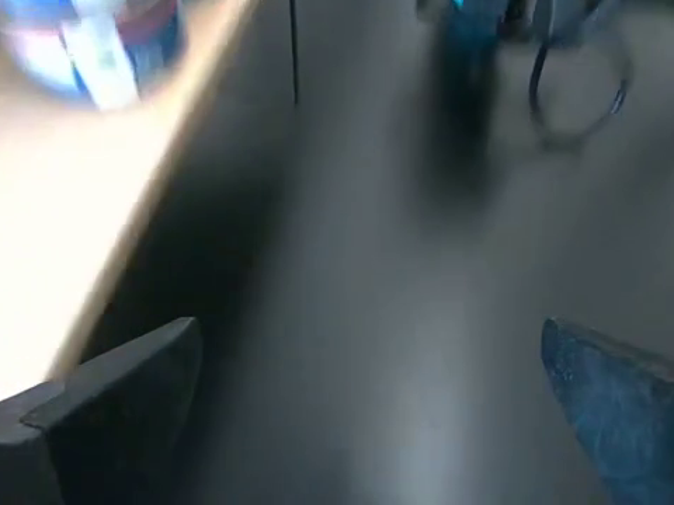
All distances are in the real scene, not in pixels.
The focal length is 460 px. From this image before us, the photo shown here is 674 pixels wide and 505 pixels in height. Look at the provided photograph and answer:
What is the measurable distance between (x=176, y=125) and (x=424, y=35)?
0.348 meters

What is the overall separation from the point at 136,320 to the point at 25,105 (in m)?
0.156

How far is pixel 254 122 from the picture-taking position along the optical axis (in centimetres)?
40.4

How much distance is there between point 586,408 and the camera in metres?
0.091

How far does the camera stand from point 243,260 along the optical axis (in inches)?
13.31

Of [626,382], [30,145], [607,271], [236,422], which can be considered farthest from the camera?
[607,271]

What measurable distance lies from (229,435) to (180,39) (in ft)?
0.741

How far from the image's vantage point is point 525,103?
0.426 metres

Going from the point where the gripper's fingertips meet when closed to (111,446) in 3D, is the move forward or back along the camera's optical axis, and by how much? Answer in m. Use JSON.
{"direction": "back", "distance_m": 0.039}

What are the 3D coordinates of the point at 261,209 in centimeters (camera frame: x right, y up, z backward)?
(-5.9, 3.4, -36.0)

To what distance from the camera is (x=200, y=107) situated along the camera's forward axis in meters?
0.229

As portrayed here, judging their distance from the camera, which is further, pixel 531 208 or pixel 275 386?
pixel 531 208

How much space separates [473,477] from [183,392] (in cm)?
23.7

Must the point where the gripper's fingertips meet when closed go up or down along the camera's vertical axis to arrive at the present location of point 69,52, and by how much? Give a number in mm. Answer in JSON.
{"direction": "up", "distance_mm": 102}

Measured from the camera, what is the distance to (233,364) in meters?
0.301

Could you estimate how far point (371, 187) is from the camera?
37.4cm

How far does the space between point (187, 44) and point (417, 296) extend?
216 millimetres

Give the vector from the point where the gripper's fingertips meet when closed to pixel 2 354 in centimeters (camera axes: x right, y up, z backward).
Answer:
(-12.3, -1.5, -4.2)

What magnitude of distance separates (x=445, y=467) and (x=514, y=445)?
1.84 inches

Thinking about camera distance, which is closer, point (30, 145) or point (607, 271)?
point (30, 145)

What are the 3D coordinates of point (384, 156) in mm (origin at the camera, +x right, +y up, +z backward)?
(40, 82, -390)

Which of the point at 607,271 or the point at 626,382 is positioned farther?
the point at 607,271

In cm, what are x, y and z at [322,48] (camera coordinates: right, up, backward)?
(-1.5, 20.4, -45.3)

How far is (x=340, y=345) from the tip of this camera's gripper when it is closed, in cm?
20.5

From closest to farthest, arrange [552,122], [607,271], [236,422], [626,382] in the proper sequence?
[626,382], [236,422], [607,271], [552,122]

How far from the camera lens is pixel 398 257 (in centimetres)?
34.4

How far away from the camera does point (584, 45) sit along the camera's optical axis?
1.536 ft
